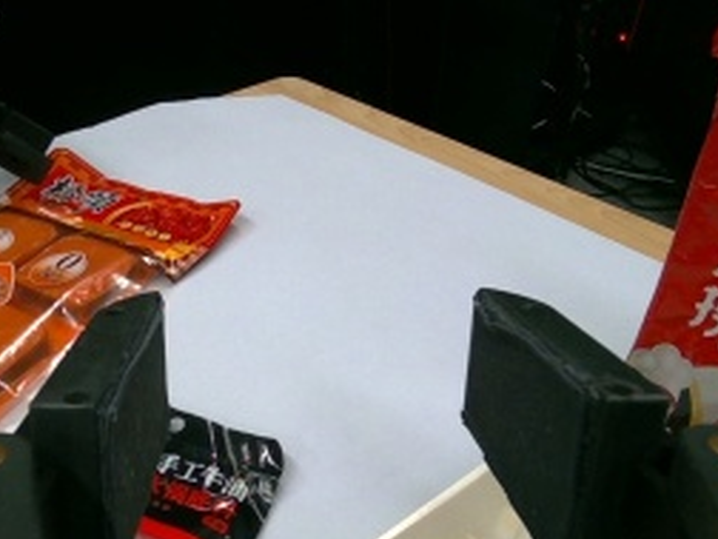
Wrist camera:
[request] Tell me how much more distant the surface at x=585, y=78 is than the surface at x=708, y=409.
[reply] 1628 mm
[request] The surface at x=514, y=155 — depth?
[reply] 1766 mm
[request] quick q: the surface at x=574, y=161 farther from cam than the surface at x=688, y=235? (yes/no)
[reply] yes
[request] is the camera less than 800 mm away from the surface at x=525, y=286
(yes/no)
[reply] yes
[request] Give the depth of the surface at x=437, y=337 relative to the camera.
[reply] 361 mm
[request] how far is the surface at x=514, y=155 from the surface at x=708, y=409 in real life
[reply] 1608 mm
